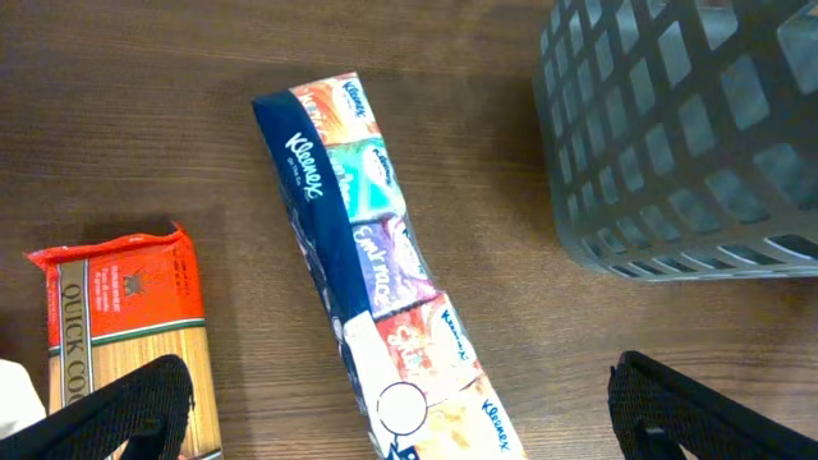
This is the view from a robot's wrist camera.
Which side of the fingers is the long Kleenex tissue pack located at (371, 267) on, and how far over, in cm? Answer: About 2.1cm to the left, I think.
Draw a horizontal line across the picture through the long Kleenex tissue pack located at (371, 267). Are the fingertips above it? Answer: No.
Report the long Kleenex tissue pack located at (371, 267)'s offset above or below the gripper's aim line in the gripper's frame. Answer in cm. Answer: Go 4.9cm down.
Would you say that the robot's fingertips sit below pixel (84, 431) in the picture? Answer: No.
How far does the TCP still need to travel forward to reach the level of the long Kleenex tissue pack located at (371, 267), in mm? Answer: 129mm more.
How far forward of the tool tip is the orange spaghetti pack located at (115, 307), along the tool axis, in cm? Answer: It's 12.3cm.
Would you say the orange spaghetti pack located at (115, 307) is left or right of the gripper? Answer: Left, that's it.
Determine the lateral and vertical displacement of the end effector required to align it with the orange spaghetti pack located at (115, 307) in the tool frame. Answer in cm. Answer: It's 17.0cm to the left and 7.2cm down.
